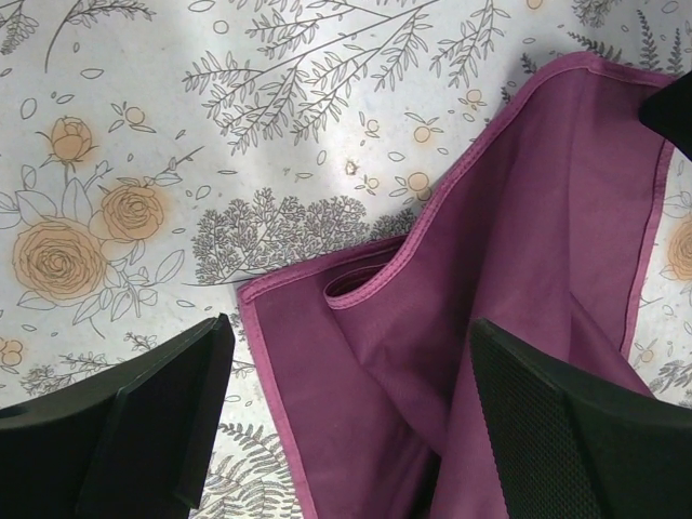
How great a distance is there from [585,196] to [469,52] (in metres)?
0.11

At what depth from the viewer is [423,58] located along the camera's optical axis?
229 millimetres

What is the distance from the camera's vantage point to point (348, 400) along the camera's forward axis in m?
0.27

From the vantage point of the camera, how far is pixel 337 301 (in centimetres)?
22.7

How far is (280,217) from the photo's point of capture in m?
0.23

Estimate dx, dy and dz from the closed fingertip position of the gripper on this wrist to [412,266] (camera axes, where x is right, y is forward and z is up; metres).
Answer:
(0.032, 0.080, 0.017)

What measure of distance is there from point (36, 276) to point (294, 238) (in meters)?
0.12

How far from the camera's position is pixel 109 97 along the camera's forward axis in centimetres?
20.6

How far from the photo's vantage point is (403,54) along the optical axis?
227 mm

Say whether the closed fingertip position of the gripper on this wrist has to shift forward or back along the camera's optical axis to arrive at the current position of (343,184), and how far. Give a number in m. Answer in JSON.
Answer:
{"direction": "forward", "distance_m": 0.087}

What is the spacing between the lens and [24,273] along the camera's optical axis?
8.50 inches

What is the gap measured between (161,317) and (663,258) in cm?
30.1

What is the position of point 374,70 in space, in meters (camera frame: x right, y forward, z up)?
(0.014, 0.226, 0.092)

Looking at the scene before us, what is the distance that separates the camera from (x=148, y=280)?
0.23m

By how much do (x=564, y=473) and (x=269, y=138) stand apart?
7.40 inches

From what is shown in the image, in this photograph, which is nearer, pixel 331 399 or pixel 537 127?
pixel 537 127

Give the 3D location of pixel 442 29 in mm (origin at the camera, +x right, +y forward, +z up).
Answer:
(48, 228, 113)

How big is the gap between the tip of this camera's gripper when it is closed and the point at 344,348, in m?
0.11

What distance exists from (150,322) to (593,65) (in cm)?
25.6

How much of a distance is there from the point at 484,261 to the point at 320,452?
146 mm

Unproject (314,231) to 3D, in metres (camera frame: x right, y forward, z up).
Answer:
(-0.016, 0.239, 0.014)

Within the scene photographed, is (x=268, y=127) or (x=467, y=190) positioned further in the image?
(x=467, y=190)

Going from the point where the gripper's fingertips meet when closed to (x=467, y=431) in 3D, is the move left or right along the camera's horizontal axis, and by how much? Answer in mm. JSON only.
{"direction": "right", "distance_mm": 57}

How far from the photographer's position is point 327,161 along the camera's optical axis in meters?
0.23
